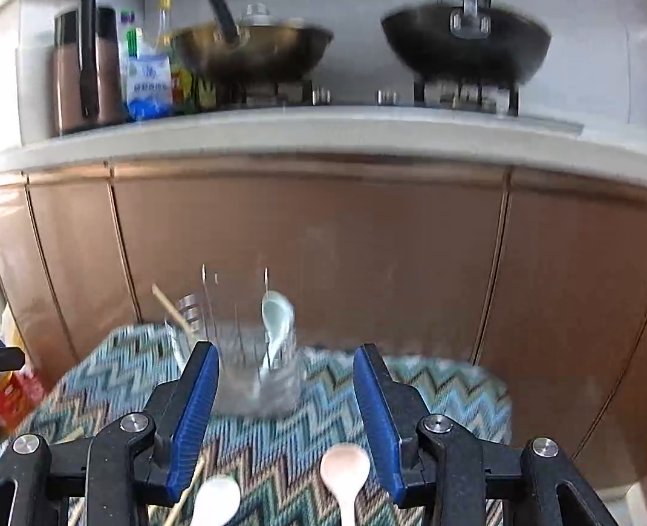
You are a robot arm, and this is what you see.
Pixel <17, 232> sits 61.9 centimetres from the camera.
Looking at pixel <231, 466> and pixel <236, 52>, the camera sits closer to pixel <231, 466>.
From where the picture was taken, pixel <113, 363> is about 49.6 centimetres away.
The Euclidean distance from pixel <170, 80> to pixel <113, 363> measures 61.7 centimetres.
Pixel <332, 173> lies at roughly 44.0 centimetres from the camera.
